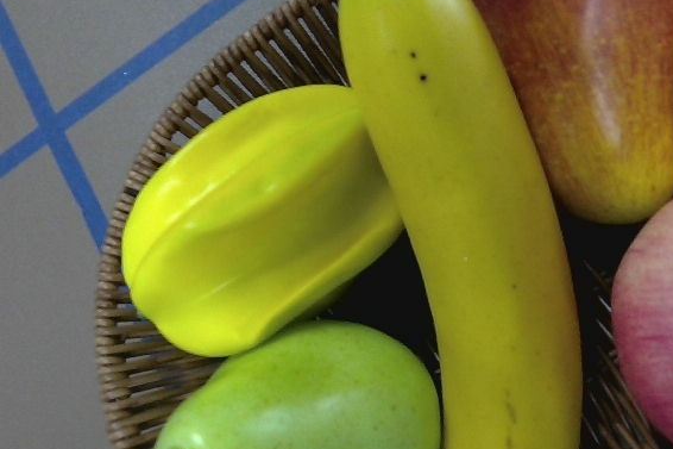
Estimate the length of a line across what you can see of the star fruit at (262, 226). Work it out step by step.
Physical span ≈ 6.2 cm
Endpoints: (200, 132), (314, 306)
Span in pixels = √((314 - 200)² + (306 - 132)²) = 208 px
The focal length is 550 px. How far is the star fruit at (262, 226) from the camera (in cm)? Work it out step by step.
Distance = focal length · physical span / span in pixels = 550 · 6.2 / 208 = 16.4 cm
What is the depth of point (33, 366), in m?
0.25
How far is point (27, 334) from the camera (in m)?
0.25
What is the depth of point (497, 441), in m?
0.15
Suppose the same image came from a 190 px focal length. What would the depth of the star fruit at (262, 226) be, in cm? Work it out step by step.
Distance = focal length · physical span / span in pixels = 190 · 6.2 / 208 = 5.7 cm
